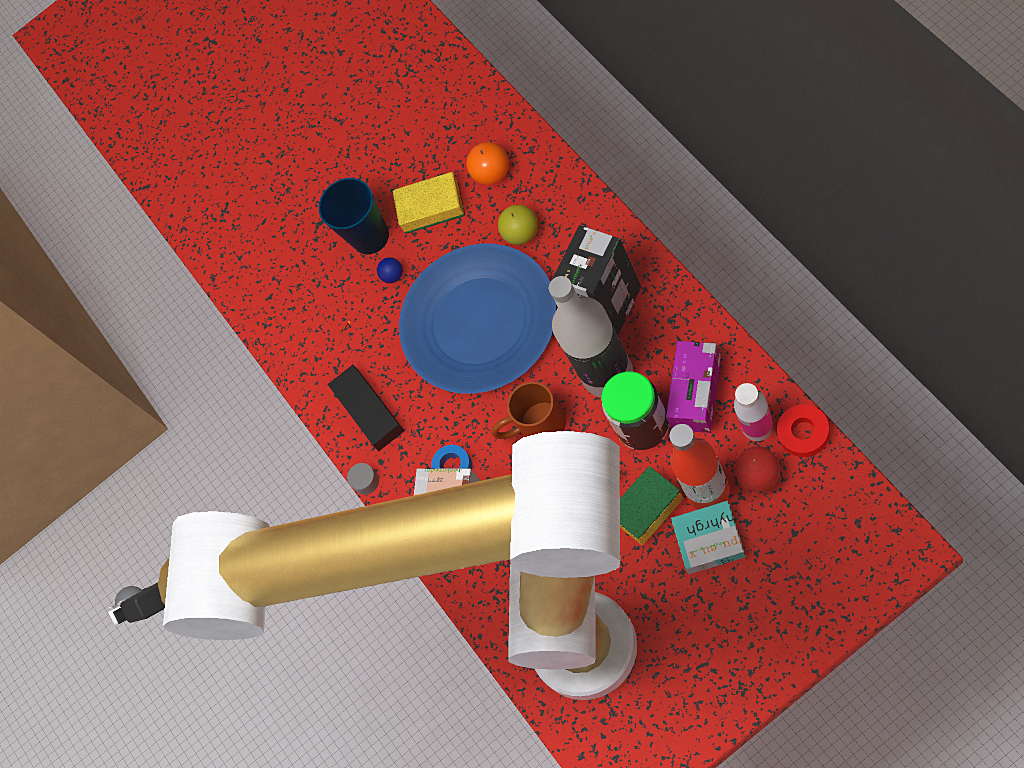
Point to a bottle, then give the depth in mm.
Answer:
(697, 468), 2106 mm

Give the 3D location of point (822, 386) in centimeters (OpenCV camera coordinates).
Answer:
(57.7, 0.5, 303.7)

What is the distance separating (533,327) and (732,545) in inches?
17.86

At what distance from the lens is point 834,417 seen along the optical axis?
9.873ft

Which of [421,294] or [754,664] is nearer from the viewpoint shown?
[754,664]

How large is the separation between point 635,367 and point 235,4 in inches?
39.33

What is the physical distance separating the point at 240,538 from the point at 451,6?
2.055 meters

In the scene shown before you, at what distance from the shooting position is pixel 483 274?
2.466 m

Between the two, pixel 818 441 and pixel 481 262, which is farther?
pixel 481 262

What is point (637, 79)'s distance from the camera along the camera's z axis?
10.614 ft

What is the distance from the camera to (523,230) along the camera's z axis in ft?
7.971

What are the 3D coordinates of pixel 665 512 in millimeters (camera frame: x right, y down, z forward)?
(210, 176, 2240)

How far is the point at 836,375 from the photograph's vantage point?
3.038 m

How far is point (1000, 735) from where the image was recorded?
273.5 centimetres

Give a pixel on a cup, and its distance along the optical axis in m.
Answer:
(350, 211), 2.524 m

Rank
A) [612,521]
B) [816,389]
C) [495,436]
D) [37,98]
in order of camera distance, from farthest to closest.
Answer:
[37,98]
[816,389]
[495,436]
[612,521]

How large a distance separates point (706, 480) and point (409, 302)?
23.04 inches

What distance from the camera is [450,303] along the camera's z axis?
246.4 centimetres

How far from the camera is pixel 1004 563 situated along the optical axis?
9.303 feet
